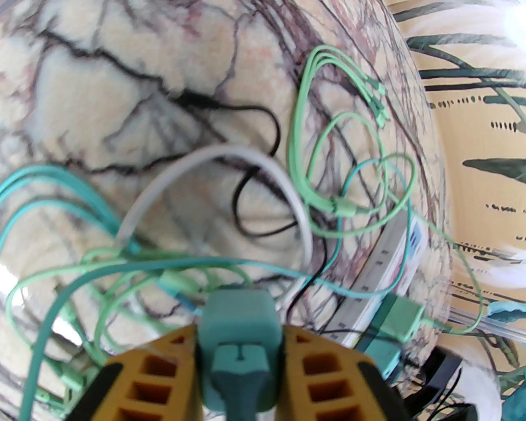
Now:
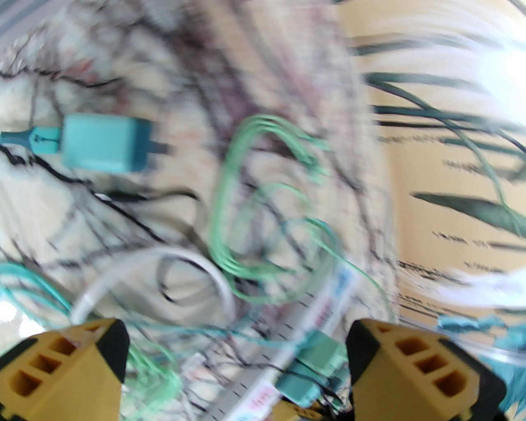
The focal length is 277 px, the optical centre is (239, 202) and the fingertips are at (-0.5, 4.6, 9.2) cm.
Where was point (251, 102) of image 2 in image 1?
[316, 37]
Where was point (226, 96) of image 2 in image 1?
[293, 27]
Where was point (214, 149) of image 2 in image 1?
[287, 69]
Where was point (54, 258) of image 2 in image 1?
[108, 161]
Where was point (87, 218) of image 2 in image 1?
[155, 117]
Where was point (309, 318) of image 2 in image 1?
[385, 277]
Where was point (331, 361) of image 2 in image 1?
[412, 326]
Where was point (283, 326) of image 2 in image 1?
[358, 287]
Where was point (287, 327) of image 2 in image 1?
[363, 288]
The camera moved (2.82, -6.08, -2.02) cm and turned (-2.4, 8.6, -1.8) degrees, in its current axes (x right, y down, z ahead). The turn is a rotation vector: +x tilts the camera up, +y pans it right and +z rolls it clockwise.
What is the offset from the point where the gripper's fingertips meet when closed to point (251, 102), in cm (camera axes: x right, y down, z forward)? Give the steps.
In image 1: (316, 37)
Lens distortion: too large to triangulate
Estimated depth: about 20.6 cm
Right of the camera: about 0.9 cm
Down from the camera: about -7.8 cm
Offset = (right, down, depth) - fingertips = (0.9, -7.8, 20.6) - (-0.5, 4.6, 9.2) = (1.4, -12.4, 11.4) cm
Between the fingers? no
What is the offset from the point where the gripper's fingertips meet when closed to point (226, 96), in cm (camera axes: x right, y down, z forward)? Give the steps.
In image 1: (293, 27)
Lens distortion: too large to triangulate
Estimated depth: about 19.1 cm
Right of the camera: about -0.9 cm
Down from the camera: about -7.8 cm
Offset = (right, down, depth) - fingertips = (-0.9, -7.8, 19.1) - (-0.5, 4.6, 9.2) = (-0.4, -12.4, 9.9) cm
Between the fingers? no
